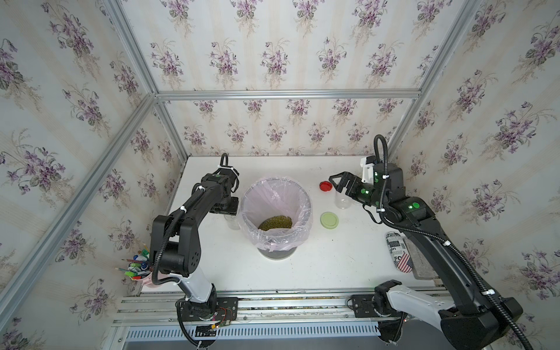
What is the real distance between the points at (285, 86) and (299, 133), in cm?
27.7
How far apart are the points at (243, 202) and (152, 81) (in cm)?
66.6
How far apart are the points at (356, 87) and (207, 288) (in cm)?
100.1
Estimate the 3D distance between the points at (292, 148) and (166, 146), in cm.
66.9
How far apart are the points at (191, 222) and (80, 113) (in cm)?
50.1
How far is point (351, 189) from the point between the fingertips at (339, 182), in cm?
10.9
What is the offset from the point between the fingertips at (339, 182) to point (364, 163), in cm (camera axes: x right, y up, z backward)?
5.7, 6.0, 7.4
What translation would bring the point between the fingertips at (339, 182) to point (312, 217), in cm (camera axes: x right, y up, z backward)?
-9.8, -11.4, 4.0
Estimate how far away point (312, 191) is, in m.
1.079
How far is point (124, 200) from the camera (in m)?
0.797
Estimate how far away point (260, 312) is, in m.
0.742
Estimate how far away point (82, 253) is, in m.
0.624
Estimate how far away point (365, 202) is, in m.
0.614
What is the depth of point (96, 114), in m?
0.675
